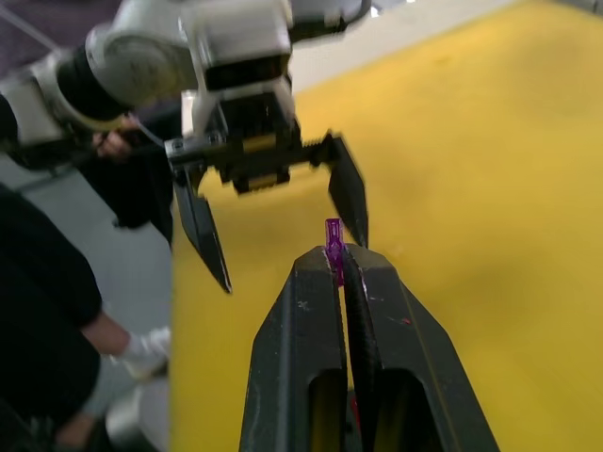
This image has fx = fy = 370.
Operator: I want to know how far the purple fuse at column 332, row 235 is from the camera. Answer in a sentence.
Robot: The depth at the purple fuse at column 332, row 235 is 10.1 centimetres.
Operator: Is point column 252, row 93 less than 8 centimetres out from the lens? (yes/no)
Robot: no
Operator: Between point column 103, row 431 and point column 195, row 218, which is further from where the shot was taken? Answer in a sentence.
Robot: Comparing how far point column 195, row 218 and point column 103, row 431 are from the camera, the farther is point column 103, row 431.
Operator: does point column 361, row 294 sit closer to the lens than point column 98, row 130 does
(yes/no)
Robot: yes
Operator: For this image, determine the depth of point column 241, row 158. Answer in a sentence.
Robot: Point column 241, row 158 appears at a camera distance of 20.6 centimetres.
